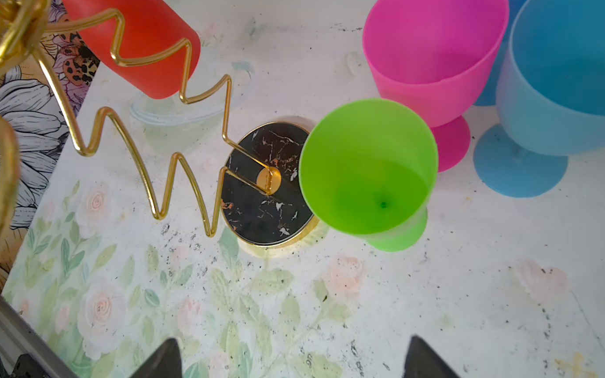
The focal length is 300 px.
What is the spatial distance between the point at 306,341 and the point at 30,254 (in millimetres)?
594

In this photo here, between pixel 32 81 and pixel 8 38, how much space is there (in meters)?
0.664

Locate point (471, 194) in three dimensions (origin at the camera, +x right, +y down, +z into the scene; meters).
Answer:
(0.171, 0.005, 0.306)

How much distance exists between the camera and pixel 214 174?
43.8 centimetres

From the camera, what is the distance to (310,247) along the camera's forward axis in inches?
14.02

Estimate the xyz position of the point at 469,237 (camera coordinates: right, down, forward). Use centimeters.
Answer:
(16.4, 4.5, 29.8)

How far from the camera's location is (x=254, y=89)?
449mm

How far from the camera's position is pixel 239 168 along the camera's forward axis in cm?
39.8

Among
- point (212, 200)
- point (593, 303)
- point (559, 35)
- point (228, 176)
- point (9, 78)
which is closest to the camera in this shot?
point (559, 35)

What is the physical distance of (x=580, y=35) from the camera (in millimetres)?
193

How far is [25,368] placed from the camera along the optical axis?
482 mm

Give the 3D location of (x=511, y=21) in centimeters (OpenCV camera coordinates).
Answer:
(14.5, -10.9, 21.0)

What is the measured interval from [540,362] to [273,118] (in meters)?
0.373

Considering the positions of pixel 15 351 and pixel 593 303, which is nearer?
pixel 593 303

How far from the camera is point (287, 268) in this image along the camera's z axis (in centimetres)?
36.0

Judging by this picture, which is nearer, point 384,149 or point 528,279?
point 384,149

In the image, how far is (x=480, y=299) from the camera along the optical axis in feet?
0.927

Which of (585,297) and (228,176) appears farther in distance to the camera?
(228,176)

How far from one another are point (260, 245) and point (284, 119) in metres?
0.168

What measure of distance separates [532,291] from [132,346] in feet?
1.611

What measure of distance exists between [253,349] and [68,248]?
41.4 cm

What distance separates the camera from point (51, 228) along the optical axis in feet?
1.837

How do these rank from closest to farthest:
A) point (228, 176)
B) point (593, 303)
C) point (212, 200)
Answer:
point (593, 303), point (228, 176), point (212, 200)
